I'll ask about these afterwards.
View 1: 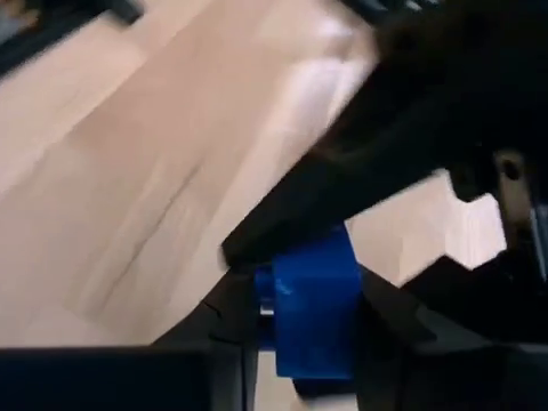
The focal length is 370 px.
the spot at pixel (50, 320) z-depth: 0.155 meters
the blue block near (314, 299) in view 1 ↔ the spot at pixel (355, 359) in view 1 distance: 0.017 meters
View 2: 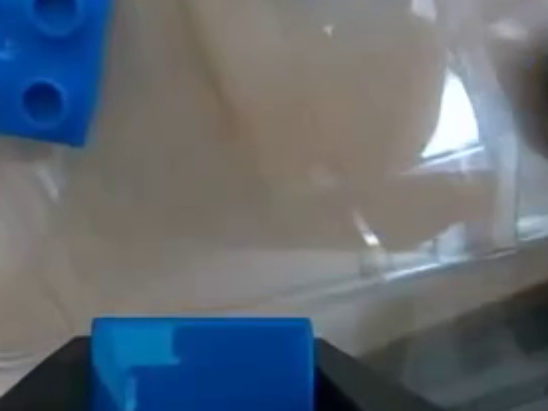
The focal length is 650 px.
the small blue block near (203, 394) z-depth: 0.089 meters
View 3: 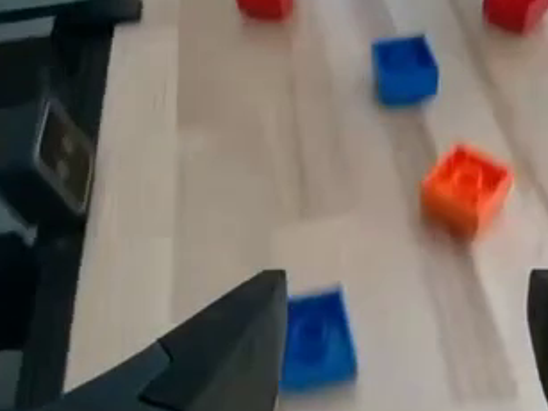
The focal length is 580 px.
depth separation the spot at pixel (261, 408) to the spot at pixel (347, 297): 0.170 meters
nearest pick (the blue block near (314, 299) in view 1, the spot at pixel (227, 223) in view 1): the blue block near (314, 299) in view 1
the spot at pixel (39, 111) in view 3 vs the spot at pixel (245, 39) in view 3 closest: the spot at pixel (39, 111) in view 3
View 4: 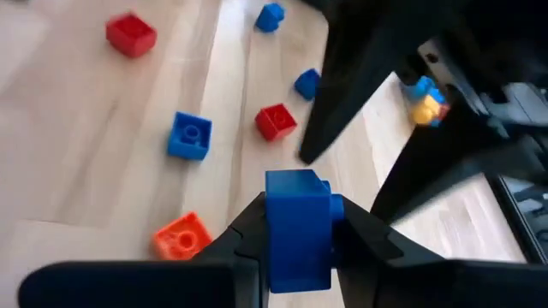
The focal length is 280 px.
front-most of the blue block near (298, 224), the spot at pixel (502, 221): the blue block near (298, 224)
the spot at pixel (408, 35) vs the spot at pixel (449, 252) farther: the spot at pixel (449, 252)
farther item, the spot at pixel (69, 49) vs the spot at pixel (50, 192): the spot at pixel (69, 49)
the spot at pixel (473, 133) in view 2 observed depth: 0.147 meters
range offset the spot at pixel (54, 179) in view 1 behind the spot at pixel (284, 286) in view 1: 0.105 meters
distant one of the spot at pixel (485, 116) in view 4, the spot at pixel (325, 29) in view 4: the spot at pixel (325, 29) in view 4
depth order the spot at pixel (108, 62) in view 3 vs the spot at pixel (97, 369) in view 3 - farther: the spot at pixel (108, 62) in view 3
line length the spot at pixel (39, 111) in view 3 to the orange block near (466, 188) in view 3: 0.201 meters
